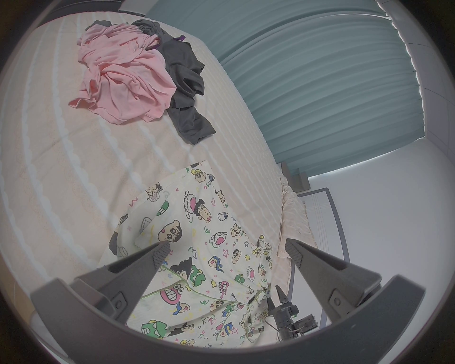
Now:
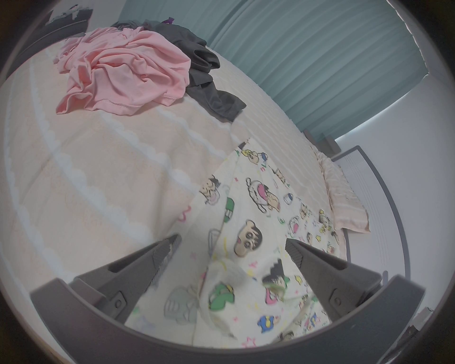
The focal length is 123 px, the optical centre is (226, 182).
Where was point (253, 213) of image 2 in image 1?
[181, 216]
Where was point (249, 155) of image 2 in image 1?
[196, 174]
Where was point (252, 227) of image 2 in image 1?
[177, 226]
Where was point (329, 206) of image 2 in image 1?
[278, 235]
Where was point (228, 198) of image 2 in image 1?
[165, 201]
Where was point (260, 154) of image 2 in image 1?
[208, 175]
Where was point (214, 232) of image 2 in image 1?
[147, 219]
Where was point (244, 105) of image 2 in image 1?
[214, 132]
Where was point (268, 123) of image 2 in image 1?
[237, 150]
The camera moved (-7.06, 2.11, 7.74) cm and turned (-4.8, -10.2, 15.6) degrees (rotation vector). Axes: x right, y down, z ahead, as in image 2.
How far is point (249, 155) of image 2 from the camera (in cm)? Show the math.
In image 1: (196, 174)
Lens distortion: small
Without the rotation = (196, 174) rotated by (4.8, 10.2, -15.6) degrees = (216, 169)
Disparity in x = 216 − 249 = -33 px
Pixels from centre = 216 − 226 = -10 px
Depth = (focal length × move right − pixels from centre × move ahead) ÷ disparity = (123 × (-7.06) − (-10) × 7.74) ÷ (-33) = (-868.38 − (-77.4)) ÷ (-33) = -790.98 ÷ (-33) = 24.0 cm
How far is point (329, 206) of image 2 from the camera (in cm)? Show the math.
In image 1: (278, 235)
Lens distortion: too large to triangulate
Depth ≈ 54.9 cm
